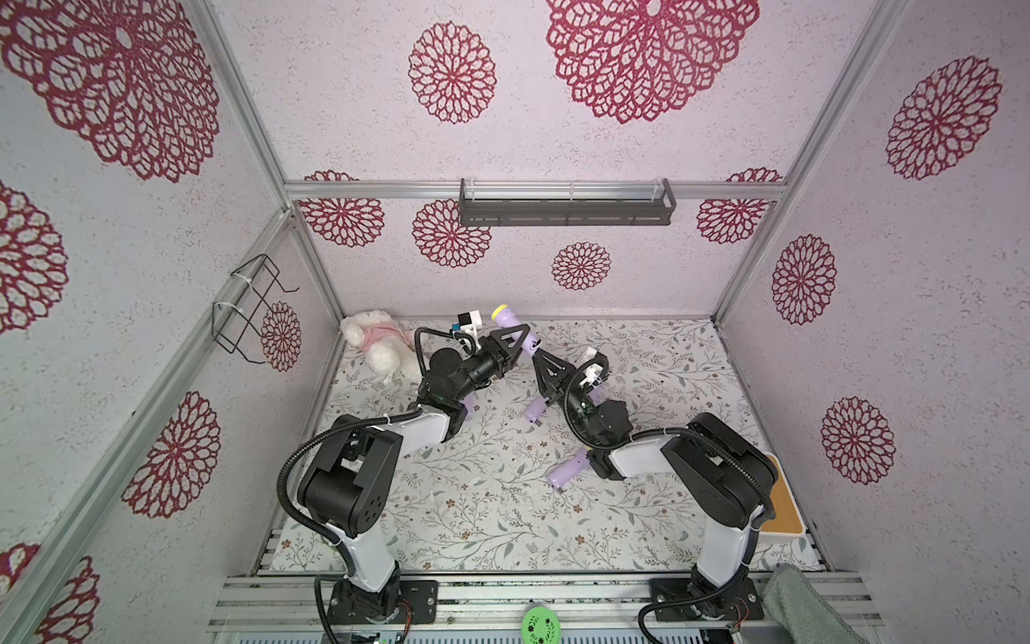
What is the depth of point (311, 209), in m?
0.988
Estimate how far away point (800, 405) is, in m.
0.948
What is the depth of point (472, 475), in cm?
91.8
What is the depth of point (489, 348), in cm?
74.9
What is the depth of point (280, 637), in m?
0.722
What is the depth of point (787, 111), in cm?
83.4
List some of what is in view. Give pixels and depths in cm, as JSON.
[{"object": "green cloth", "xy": [807, 618], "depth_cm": 71.3}, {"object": "green round disc", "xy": [540, 624], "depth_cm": 69.2}, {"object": "white plush toy pink", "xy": [391, 348], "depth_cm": 93.3}]
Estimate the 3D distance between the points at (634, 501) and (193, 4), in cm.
124.2
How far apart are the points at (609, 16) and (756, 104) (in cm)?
36.1
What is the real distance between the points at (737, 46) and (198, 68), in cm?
98.5
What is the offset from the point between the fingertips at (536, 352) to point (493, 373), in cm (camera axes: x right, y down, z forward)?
-8.4, 4.1, -3.2
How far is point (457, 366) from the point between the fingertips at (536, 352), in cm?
19.0
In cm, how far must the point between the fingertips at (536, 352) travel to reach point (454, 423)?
21.8
